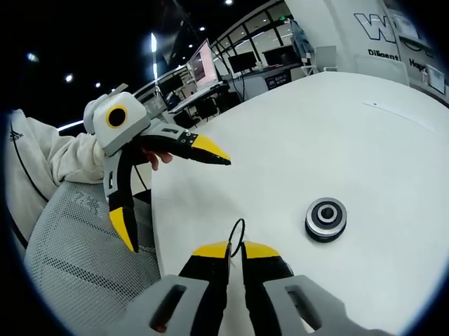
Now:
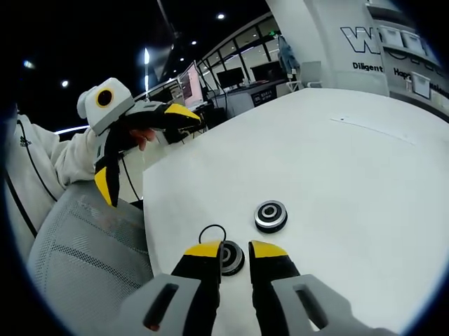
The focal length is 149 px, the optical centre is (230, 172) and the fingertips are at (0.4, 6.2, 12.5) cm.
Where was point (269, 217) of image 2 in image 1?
[326, 222]
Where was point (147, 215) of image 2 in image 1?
[155, 210]
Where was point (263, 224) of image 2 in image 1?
[320, 232]
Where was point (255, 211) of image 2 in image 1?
[308, 210]
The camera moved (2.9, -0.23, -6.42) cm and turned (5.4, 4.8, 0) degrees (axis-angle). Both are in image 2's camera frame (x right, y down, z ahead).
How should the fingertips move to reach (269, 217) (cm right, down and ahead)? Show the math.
In image 1: (326, 222)
Lens distortion: too large to triangulate
Estimated depth ~ 17.3 cm
Right of the camera ~ 4.7 cm
Down from the camera ~ 5.5 cm
From the fingertips = (right, down, depth) - fingertips = (4.7, 5.5, 17.3) - (0.4, 6.2, 12.5) = (4.3, -0.7, 4.8) cm
Between the fingers? no
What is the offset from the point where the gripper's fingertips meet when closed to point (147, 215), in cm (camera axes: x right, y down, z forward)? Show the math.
In image 1: (155, 210)
Lens distortion: too large to triangulate
Estimated depth ~ 29.9 cm
Right of the camera ~ -19.4 cm
Down from the camera ~ 10.0 cm
From the fingertips = (right, down, depth) - fingertips = (-19.4, 10.0, 29.9) - (0.4, 6.2, 12.5) = (-19.8, 3.8, 17.4) cm
Between the fingers? no
